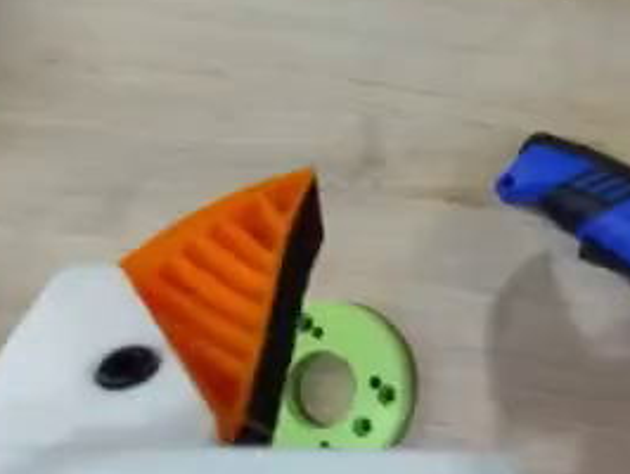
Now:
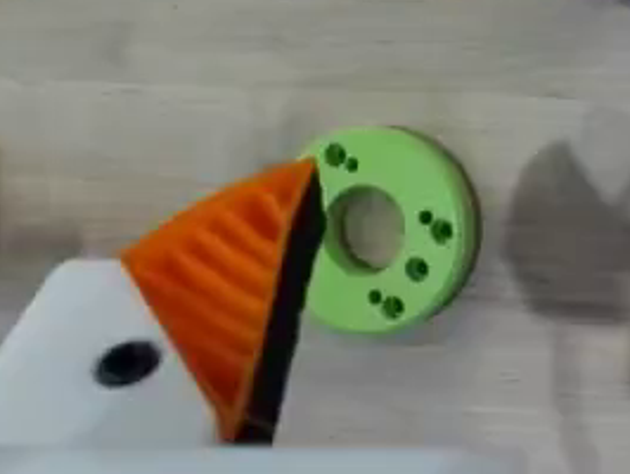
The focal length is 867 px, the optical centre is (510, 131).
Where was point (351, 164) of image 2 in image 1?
[316, 332]
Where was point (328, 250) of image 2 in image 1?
[287, 403]
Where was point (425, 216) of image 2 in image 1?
[374, 381]
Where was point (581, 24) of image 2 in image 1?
[512, 238]
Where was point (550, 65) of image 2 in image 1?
[485, 267]
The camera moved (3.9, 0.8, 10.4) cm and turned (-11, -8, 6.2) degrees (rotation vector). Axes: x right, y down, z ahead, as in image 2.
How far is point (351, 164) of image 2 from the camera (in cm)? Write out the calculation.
Match in image 1: (316, 332)
Lens distortion: small
Without the rotation = (316, 332) rotated by (11, 8, -6.2) degrees = (456, 172)
Disparity in x = 456 - 351 = 105 px
Pixels from centre = 456 - 510 = -54 px
Depth = (focal length * move right - pixels from centre * move ahead) / disparity = (867 * 3.9 - (-54) * 10.4) / 105 = (3381.3 - (-561.6)) / 105 = 3942.9 / 105 = 37.6 cm
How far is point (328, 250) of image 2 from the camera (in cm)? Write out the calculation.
Match in image 1: (287, 403)
Lens distortion: small
Without the rotation = (287, 403) rotated by (11, 8, -6.2) degrees = (439, 239)
Disparity in x = 439 - 328 = 111 px
Pixels from centre = 439 - 510 = -71 px
Depth = (focal length * move right - pixels from centre * move ahead) / disparity = (867 * 3.9 - (-71) * 10.4) / 111 = (3381.3 - (-738.4)) / 111 = 4119.7 / 111 = 37.1 cm
